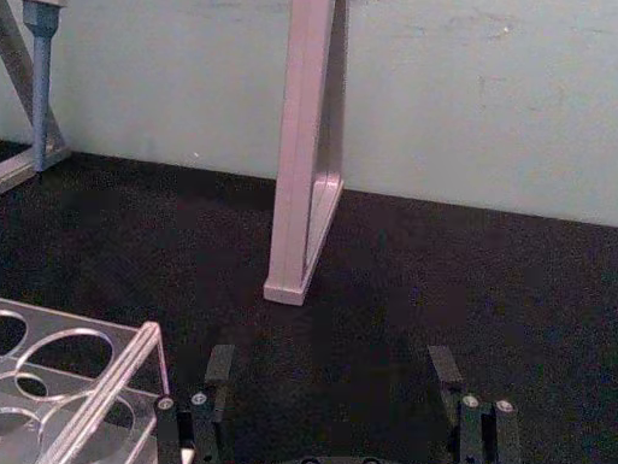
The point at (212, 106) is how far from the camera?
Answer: 442 millimetres
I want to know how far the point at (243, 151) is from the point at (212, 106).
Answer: 51 millimetres
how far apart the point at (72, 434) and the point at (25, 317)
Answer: 60 millimetres
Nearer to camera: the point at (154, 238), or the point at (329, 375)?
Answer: the point at (329, 375)
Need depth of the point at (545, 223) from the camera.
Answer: 413 millimetres
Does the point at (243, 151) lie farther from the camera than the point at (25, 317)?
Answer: yes
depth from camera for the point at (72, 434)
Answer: 140 millimetres
